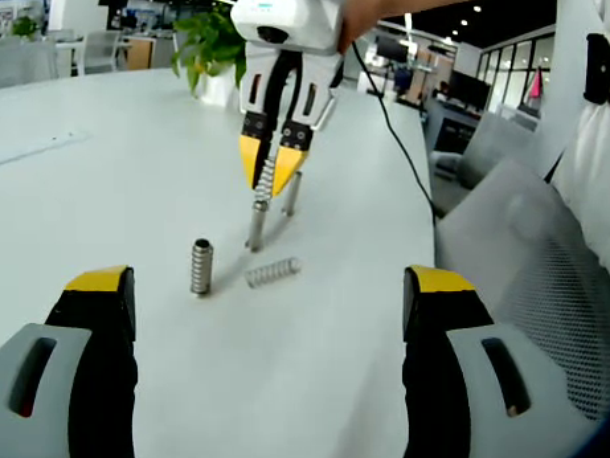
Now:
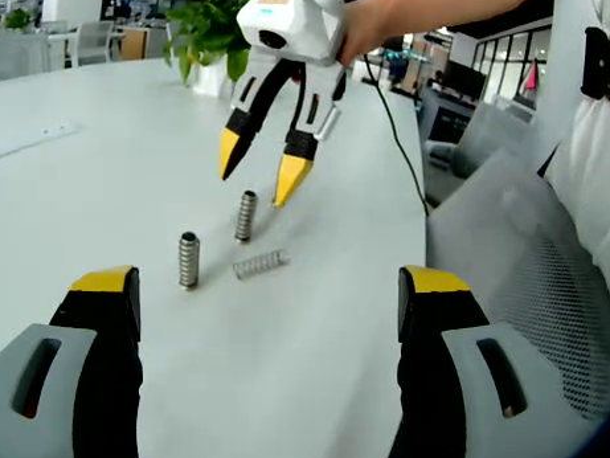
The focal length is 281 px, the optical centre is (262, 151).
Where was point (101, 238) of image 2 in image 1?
[110, 245]
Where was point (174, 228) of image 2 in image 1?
[185, 236]
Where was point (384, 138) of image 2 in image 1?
[390, 148]
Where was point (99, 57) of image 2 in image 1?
[106, 66]
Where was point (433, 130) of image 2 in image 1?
[438, 141]
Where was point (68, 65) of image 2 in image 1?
[74, 73]
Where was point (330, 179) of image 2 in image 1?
[338, 188]
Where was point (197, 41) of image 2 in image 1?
[205, 51]
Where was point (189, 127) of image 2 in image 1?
[198, 137]
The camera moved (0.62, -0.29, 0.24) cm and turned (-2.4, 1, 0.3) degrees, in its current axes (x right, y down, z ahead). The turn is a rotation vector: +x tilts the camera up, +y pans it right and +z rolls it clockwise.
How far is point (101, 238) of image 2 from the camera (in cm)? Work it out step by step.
Same point in image 1: (110, 245)
Lens distortion: too large to triangulate
Depth by eye ≈ 23.4 cm
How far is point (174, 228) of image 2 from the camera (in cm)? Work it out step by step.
Same point in image 1: (185, 236)
Lens distortion: too large to triangulate
Depth by eye ≈ 27.6 cm
